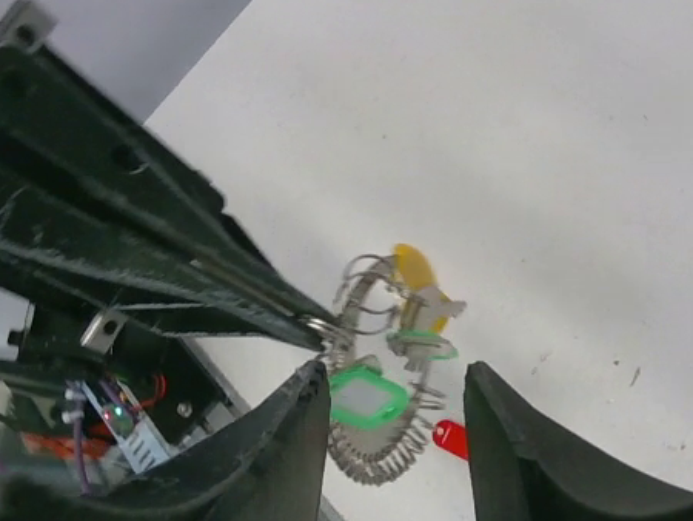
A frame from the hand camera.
Work out how far the spot at pixel column 570, row 418 is from the camera's viewpoint. Use cm. Digits only.
42.1
Work out how far the spot at pixel column 507, row 293 is from the camera's viewpoint. Use cm. Digits only.
47.9
Work out how far the spot at pixel column 359, row 90 is from the camera's viewpoint. Use cm. Digits only.
63.1
Work out how far the spot at pixel column 661, row 446 is from the camera's viewpoint. Use cm. Digits only.
38.8
Work out how far the spot at pixel column 592, row 198 is from the camera's viewpoint. Use cm. Digits only.
47.8
Work out how far the spot at pixel column 96, row 216 is from the camera's viewpoint. Use cm. Digits only.
18.7
The spot at pixel column 359, row 90 to the spot at pixel column 592, row 198, how far, in cm? Digits only.
27.0
Give an estimate of the distance between the spot at pixel column 661, row 446 and the spot at pixel column 361, row 94. Use cm. Digits only.
43.2
